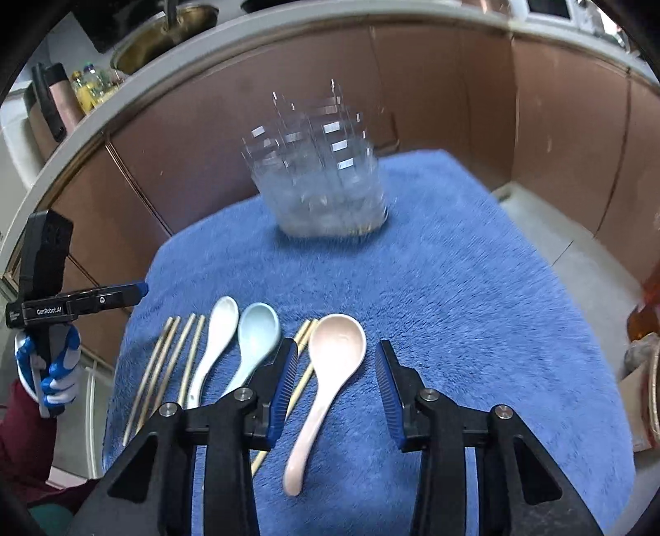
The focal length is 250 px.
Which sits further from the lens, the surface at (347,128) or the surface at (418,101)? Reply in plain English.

Farther: the surface at (418,101)

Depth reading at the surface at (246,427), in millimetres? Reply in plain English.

The camera is 65 millimeters from the surface at (246,427).

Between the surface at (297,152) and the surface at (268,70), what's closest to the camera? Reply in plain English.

That's the surface at (297,152).

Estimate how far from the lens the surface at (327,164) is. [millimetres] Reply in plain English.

Estimated at 221 millimeters.

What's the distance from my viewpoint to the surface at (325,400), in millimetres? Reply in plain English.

I'd estimate 176 millimeters.

